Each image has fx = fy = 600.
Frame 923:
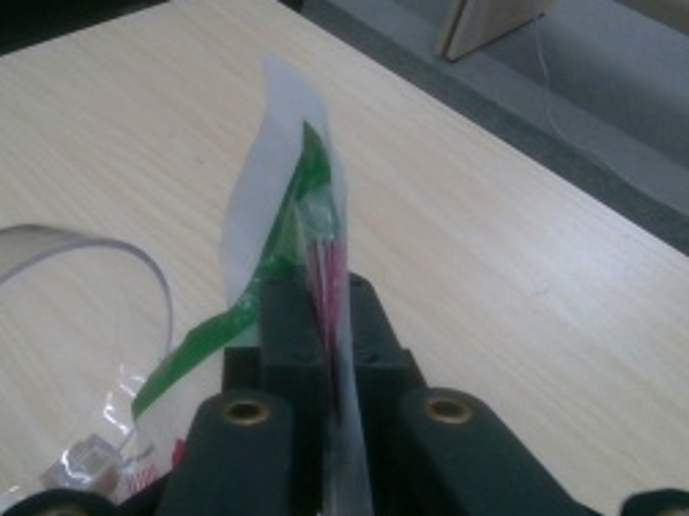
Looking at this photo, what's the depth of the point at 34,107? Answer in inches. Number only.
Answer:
15.7
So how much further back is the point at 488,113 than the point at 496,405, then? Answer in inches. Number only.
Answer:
52.7
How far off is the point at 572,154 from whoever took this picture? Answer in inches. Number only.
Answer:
63.7
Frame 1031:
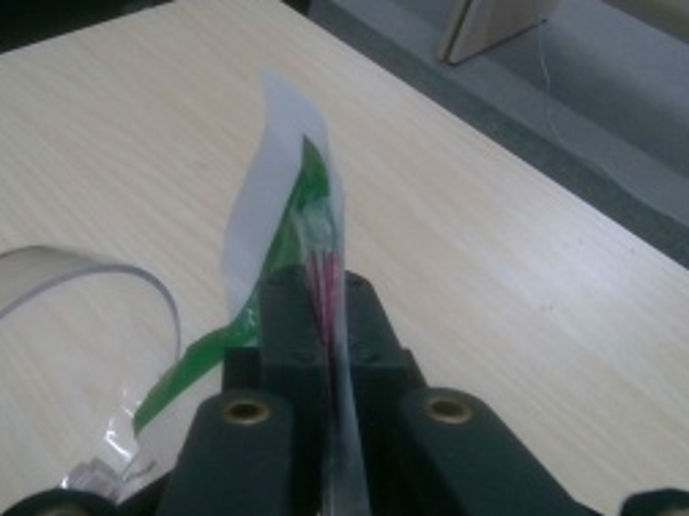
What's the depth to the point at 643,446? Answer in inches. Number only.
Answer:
13.2
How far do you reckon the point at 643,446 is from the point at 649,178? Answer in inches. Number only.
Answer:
57.8
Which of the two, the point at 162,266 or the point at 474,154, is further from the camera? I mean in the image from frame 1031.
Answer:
point at 474,154
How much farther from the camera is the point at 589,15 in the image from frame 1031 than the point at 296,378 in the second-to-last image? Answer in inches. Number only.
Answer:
81.4
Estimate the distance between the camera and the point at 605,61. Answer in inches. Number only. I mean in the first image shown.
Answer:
76.6
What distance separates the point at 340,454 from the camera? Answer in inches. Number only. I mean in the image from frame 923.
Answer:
3.1
